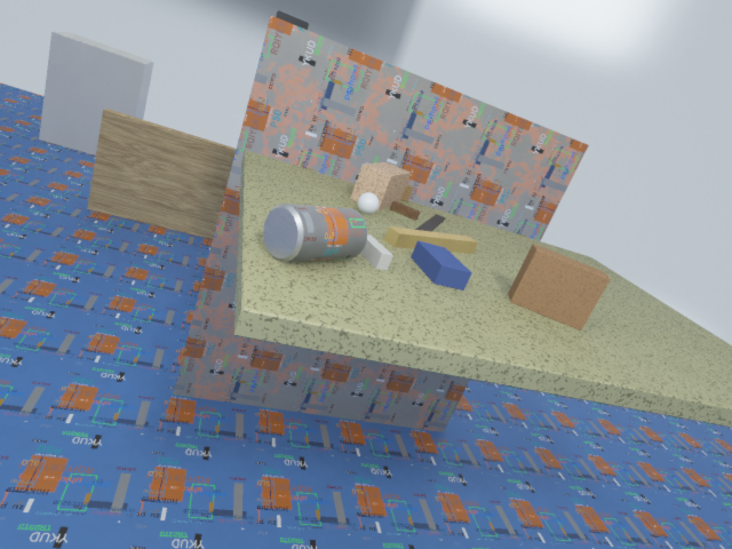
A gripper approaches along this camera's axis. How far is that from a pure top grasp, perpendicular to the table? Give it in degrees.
~70 deg

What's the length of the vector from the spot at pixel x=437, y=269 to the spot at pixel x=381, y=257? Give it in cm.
~8.6 centimeters

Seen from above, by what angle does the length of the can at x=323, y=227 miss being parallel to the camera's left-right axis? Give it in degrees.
~49 deg

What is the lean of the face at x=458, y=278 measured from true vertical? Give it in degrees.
~0 deg

